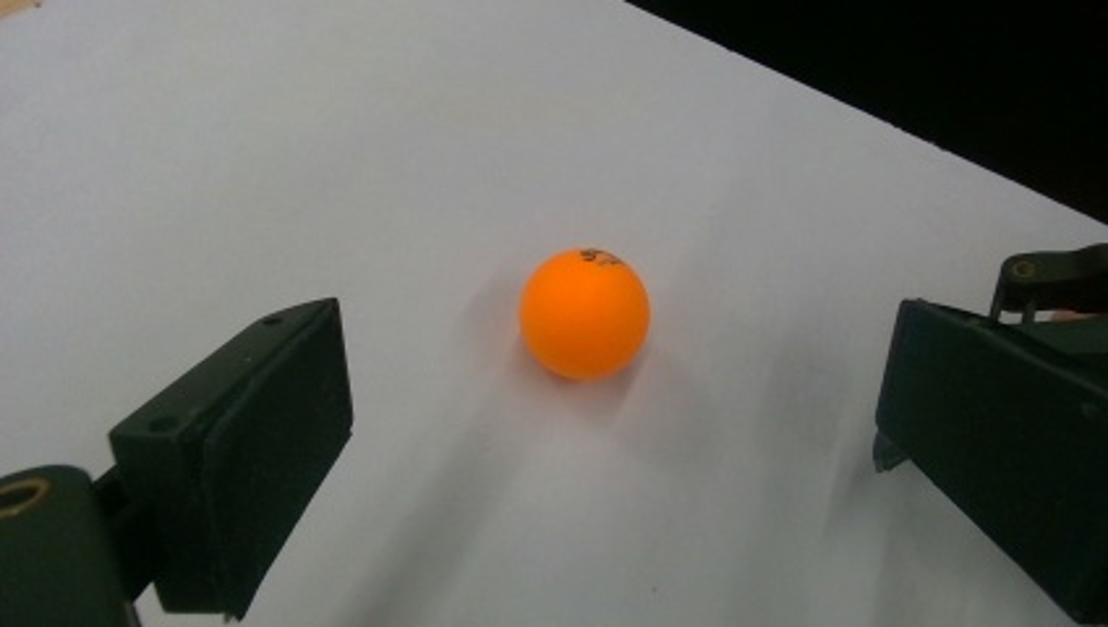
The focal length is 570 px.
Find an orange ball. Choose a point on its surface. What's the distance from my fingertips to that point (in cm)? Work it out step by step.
Where the fingertips would meet: at (604, 323), depth ≈ 11.2 cm
Orange ball: at (584, 317), depth ≈ 16.1 cm
Ahead = object depth - fingertip depth = 16.1 - 11.2 = 4.9 cm
Right of the fingertips ≈ -0.1 cm
Down from the fingertips ≈ -0.1 cm
Total distance = sqrt(ahead^2 + right^2 + down^2) = sqrt(4.9^2 + (-0.1)^2 + (-0.1)^2) = 4.9 cm
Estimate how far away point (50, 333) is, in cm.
16.1
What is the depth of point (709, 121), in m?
0.270
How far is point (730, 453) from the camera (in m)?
0.183
